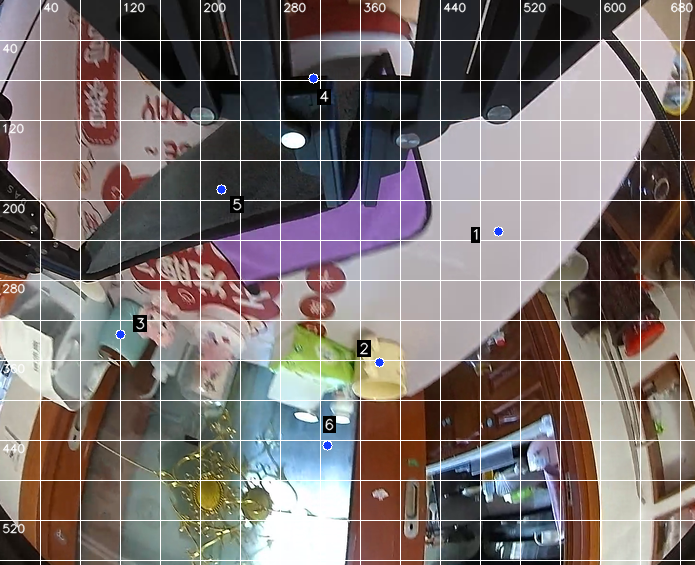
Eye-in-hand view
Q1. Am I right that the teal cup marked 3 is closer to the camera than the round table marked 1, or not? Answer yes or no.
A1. no

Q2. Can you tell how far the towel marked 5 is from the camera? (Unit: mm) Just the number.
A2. 135

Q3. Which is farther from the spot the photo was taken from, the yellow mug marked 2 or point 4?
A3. yellow mug marked 2

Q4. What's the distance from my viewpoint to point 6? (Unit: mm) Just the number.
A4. 611

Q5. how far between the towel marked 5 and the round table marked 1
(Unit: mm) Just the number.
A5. 319

